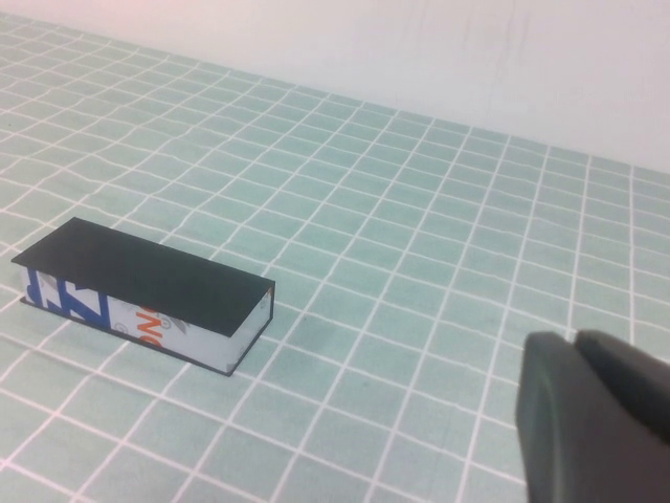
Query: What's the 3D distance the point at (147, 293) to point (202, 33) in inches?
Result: 24.1 inches
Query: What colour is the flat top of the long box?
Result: Black
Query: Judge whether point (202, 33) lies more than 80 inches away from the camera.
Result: no
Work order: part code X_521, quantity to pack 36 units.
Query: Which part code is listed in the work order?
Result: X_521
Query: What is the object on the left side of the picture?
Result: It is a long, low box with a flat, dark top and printed sides.
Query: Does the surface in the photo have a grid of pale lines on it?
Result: Yes, pale lines cross the surface in a grid.
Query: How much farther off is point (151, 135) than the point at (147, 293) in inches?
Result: 11.9 inches
